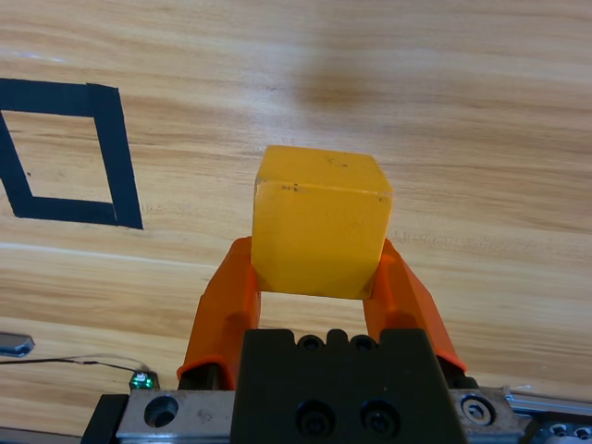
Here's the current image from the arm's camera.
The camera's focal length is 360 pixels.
the yellow cube near x=324, y=203 physical width (centimeters): 4.3
the yellow cube near x=324, y=203 z distance from camera (centimeters): 11.3
